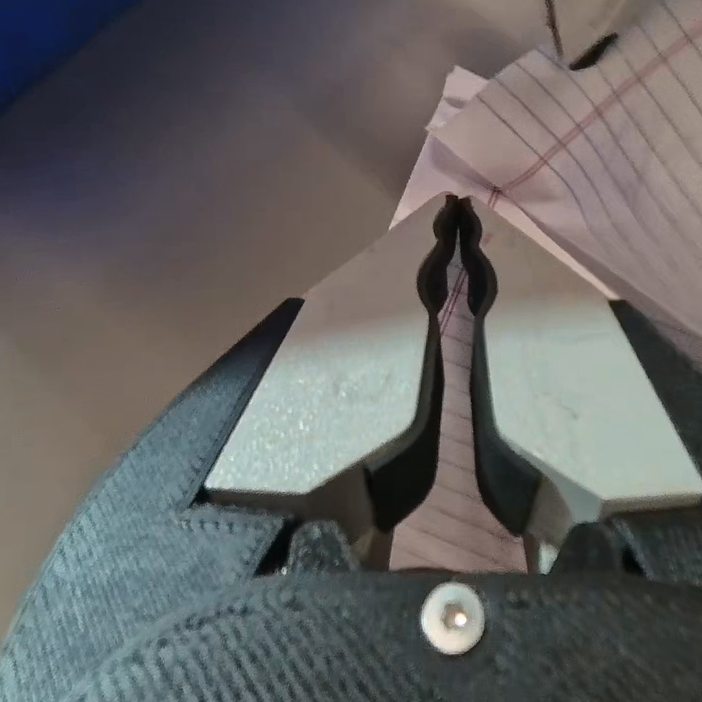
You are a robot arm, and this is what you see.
The distance between the lens and point (305, 269) is 6.2 inches.
The distance between the lens and point (645, 300) is 5.3 inches.
The distance between the lens and point (27, 394) is 7.0 inches.
Relative to the camera, point (594, 88) sits at a depth of 4.4 inches.
The distance from the camera to point (36, 135) is 6.7 inches.
As the crow flies, point (645, 300) to point (305, 269) is 3.9 inches.
